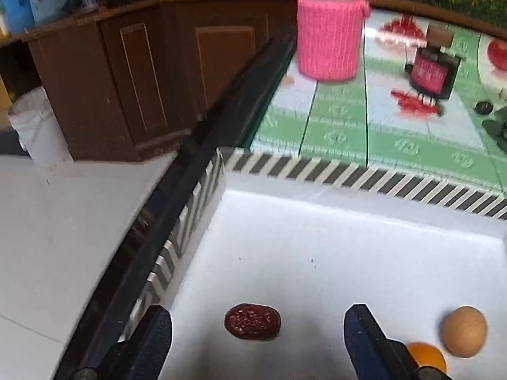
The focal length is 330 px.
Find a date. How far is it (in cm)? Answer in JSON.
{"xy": [247, 322], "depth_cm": 16.1}
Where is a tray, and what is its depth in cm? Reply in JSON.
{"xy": [295, 235], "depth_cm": 21.1}
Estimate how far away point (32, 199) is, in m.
1.36
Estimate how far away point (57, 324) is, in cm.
95.1
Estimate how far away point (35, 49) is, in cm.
102.1
